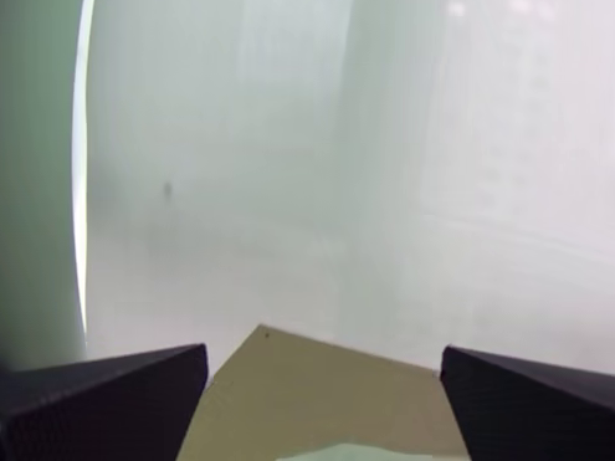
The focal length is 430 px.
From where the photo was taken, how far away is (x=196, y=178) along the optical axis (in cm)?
65.0

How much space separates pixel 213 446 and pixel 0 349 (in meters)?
1.036

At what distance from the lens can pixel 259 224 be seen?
638 millimetres

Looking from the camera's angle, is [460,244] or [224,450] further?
[460,244]

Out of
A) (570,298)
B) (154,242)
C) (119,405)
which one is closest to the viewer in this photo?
(119,405)

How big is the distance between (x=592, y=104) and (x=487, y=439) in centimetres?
55.2

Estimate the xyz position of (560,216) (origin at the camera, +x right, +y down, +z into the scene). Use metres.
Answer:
(0.341, -0.021, 0.509)

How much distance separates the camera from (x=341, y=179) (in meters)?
0.586

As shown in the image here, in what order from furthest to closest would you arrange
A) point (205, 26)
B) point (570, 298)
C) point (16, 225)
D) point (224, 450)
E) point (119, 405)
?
point (16, 225) → point (205, 26) → point (570, 298) → point (224, 450) → point (119, 405)

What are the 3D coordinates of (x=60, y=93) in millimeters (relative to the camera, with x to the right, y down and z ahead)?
(-479, -267, 702)

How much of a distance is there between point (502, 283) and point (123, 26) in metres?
0.726

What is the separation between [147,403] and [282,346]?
21.90 inches

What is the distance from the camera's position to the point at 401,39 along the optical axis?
51.4 centimetres

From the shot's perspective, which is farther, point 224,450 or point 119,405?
point 224,450

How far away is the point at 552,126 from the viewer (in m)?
0.485

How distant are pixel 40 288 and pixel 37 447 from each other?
1010 millimetres

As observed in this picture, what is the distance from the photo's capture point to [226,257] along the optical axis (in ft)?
2.193

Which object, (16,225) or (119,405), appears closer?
(119,405)

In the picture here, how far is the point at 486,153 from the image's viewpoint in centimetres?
52.0

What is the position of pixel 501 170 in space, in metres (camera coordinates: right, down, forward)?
(0.253, -0.080, 0.520)

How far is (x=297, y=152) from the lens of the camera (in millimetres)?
593

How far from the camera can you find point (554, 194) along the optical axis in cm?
50.5

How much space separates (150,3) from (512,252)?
675mm
